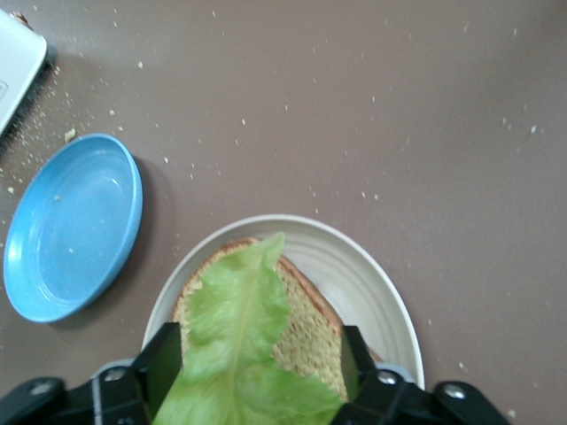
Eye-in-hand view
> Quick one: depth of the plate at <75, 221>? Roughly is fine.
roughly 38 centimeters
> Which way is the plate at <75, 221> from the gripper, left or right?
left
